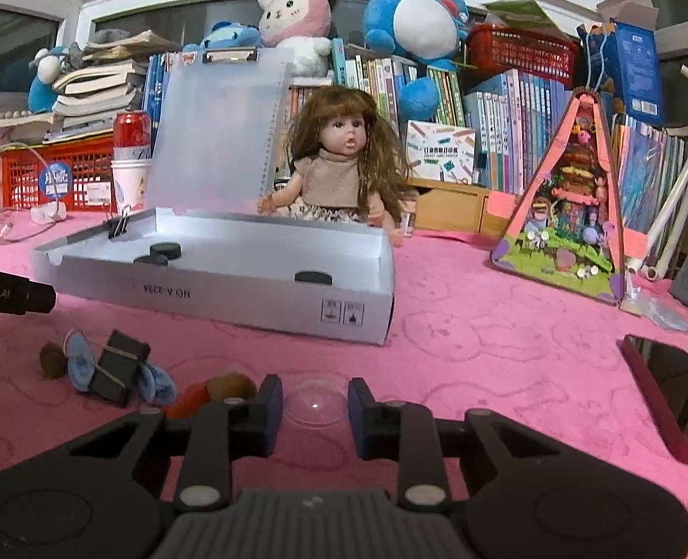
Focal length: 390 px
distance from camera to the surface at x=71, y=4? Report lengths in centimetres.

65.4 centimeters

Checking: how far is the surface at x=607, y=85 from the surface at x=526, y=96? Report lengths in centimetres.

20.9 centimeters

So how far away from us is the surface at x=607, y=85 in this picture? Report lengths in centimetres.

56.9 centimeters

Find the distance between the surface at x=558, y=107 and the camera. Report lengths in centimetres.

59.6 centimeters

